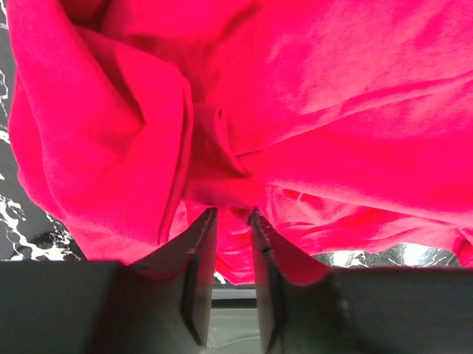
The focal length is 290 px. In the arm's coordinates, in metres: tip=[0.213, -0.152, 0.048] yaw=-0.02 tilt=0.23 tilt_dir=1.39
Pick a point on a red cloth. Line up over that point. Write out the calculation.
Red cloth: at (321, 113)
Going straight down, the gripper lands at: (233, 206)
Error right in the image ≈ 0.046 m
Error up in the image ≈ 0.043 m
Image right, in the arm's axes = (cos(yaw), sin(yaw)) = (cos(-0.02), sin(-0.02)) = (1.000, -0.020)
Image up, in the arm's axes = (-sin(yaw), cos(yaw)) = (0.020, 1.000)
Move = error right * image right + error up * image up = 0.046 * (1.000, -0.020) + 0.043 * (0.020, 1.000) = (0.047, 0.042) m
New position = tip + move = (0.213, -0.152) + (0.047, 0.042) = (0.260, -0.110) m
Length of the move = sqrt(0.047^2 + 0.042^2) = 0.063 m
Lined up before moving (within 0.02 m)? 0.063 >= 0.02, so no
